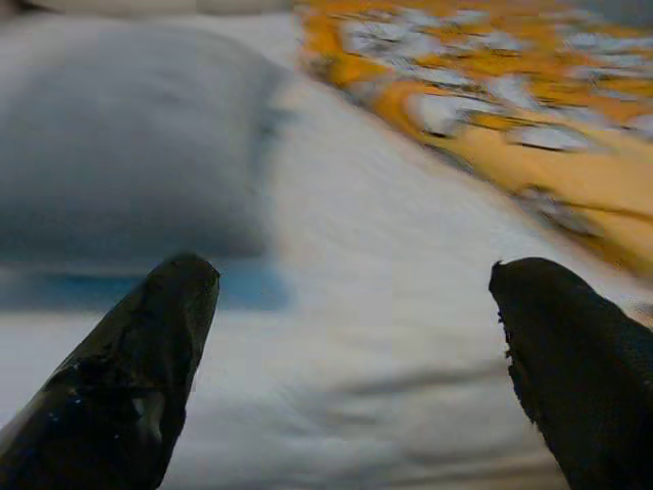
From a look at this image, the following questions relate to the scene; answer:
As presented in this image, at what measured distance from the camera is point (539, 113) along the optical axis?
0.547m

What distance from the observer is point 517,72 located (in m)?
0.734

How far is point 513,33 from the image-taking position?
3.077 ft

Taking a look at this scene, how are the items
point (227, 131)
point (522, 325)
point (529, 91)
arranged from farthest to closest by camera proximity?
point (529, 91)
point (227, 131)
point (522, 325)

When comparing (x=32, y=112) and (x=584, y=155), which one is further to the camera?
(x=584, y=155)

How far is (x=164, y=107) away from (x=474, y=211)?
30.3 centimetres

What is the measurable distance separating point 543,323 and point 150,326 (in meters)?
0.072

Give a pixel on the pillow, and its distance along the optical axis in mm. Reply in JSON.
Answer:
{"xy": [112, 132], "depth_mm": 274}

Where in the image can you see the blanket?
[490, 93]

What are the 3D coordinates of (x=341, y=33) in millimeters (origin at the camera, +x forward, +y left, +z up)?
(818, -32, 416)

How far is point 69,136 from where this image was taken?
26.8 cm

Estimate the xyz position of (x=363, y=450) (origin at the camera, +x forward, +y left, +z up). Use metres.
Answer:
(0.280, -0.026, -0.141)

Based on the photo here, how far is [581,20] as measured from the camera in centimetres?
102.8

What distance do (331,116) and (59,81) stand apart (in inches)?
14.55

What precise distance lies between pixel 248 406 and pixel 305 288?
10.4 cm

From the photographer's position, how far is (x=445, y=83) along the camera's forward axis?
0.672m

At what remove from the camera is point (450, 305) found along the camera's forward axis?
329 millimetres

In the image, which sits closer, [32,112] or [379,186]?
[32,112]

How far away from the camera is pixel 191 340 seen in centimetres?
8.2
